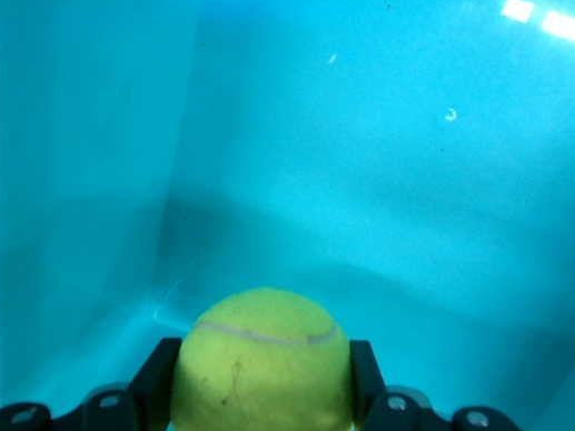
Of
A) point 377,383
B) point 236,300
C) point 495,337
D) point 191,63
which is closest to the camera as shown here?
point 377,383

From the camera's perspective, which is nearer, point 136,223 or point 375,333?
point 136,223

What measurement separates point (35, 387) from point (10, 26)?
131 millimetres

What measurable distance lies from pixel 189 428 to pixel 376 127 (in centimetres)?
13.7

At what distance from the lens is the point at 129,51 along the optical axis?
0.147 metres

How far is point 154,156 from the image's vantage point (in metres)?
0.190

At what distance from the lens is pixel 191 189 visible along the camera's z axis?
21.4cm

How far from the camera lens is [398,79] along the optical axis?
0.180m

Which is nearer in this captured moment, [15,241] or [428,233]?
[15,241]

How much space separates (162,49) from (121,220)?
0.238ft

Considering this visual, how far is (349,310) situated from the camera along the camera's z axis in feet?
0.753

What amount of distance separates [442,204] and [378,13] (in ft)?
0.292

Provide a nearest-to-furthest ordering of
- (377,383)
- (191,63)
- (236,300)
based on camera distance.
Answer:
(377,383)
(236,300)
(191,63)

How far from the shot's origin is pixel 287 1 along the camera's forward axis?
0.173 meters

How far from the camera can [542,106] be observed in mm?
177

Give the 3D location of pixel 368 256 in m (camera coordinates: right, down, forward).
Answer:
(0.040, 0.020, 0.214)

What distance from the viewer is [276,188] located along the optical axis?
0.206m

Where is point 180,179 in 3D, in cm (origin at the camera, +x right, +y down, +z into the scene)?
(-5.3, -1.8, 21.3)

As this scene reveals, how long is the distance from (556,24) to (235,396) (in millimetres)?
180

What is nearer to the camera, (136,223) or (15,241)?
(15,241)

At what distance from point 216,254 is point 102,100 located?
4.14 inches

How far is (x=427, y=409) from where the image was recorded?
0.120 meters

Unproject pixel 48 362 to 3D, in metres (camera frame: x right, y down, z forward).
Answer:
(-0.092, 0.057, 0.168)
